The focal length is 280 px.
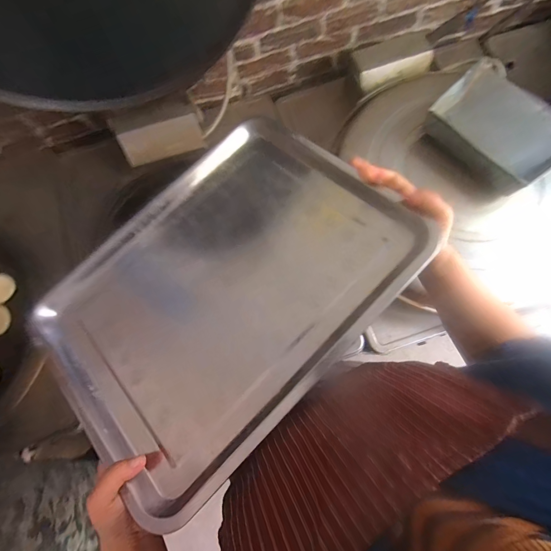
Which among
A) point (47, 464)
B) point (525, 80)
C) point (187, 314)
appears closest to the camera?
point (187, 314)

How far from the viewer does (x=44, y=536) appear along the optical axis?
557 mm

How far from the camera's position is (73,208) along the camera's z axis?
2.494 feet

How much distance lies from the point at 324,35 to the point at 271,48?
0.477ft

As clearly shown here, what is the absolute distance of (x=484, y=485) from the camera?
0.153 m

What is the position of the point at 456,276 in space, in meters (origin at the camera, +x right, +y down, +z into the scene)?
(0.229, 0.003, 0.354)

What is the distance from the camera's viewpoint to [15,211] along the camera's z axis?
0.756 meters

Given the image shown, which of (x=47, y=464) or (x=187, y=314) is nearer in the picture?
(x=187, y=314)

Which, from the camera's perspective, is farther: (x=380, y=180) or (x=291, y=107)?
(x=291, y=107)

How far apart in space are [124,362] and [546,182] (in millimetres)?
886

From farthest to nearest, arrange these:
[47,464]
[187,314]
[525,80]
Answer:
[525,80] → [47,464] → [187,314]

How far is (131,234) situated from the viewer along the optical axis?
41.0 cm

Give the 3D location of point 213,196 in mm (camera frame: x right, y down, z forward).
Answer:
(-89, -112, 416)

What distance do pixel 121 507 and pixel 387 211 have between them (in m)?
0.419

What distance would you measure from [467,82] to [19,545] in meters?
1.319

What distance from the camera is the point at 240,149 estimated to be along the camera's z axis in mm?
430

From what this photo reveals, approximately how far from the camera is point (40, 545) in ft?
1.784

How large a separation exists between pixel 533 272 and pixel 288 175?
794 mm

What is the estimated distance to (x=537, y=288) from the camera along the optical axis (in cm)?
78.2

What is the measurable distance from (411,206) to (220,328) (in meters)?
0.263

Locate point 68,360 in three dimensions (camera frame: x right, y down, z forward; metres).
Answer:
(-0.254, 0.106, 0.350)

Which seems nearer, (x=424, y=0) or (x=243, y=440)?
(x=243, y=440)

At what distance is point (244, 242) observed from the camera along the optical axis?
384 mm
